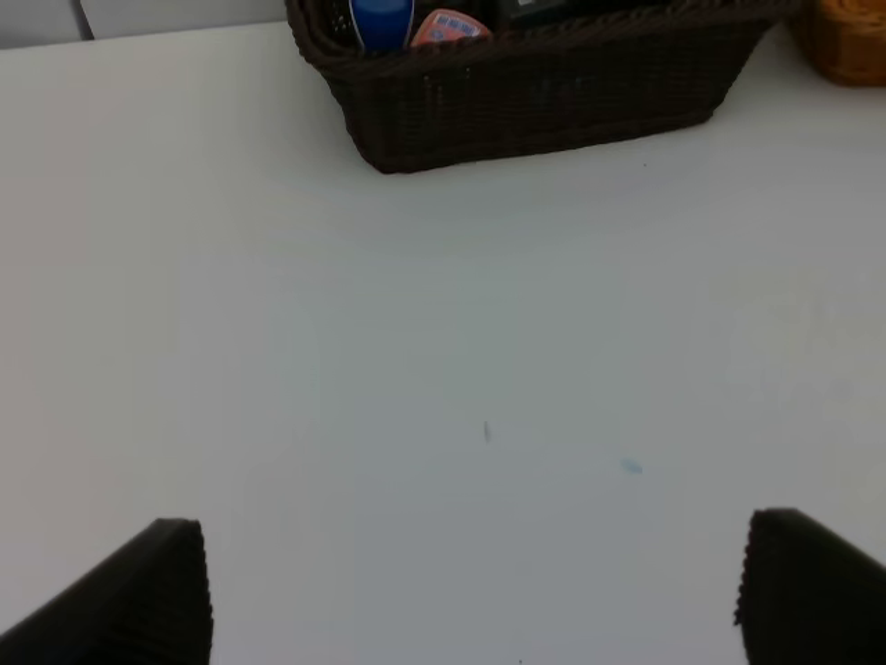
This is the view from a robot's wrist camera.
the dark basket seen at (x=554, y=97) left-right relation to gripper ... right
the dark basket seen at (x=554, y=97) distance from viewpoint ... 47 cm
